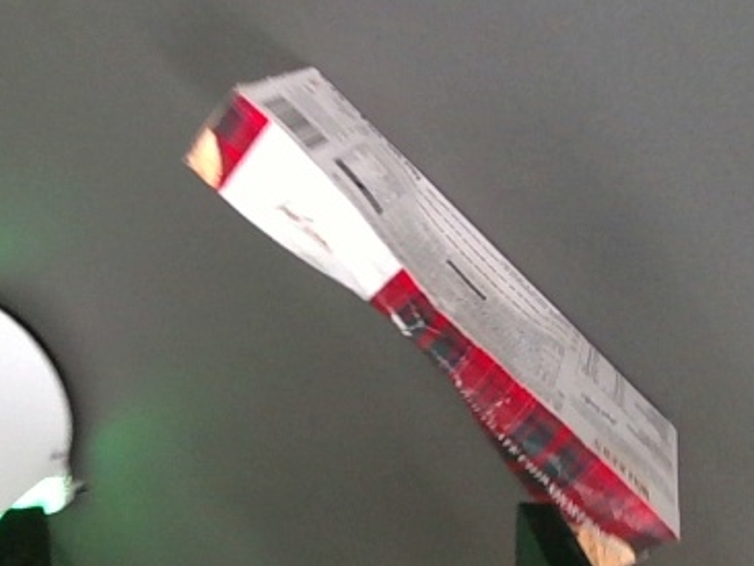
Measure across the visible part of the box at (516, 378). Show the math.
Actual size ≈ 23.4 cm
Edges: (231, 95), (676, 537)
Size in pixels = √((676 - 231)² + (537 - 95)²) = 627 px
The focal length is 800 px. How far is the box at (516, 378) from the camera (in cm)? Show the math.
Distance from the camera = focal length × actual size / size in pixels = 800 × 23.4 / 627 = 29.9 cm
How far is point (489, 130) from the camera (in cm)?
35.0
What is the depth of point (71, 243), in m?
0.461
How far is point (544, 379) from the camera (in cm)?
31.3
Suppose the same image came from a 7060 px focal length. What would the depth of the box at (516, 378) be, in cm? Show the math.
Distance from the camera = focal length × actual size / size in pixels = 7060 × 23.4 / 627 = 263.5 cm
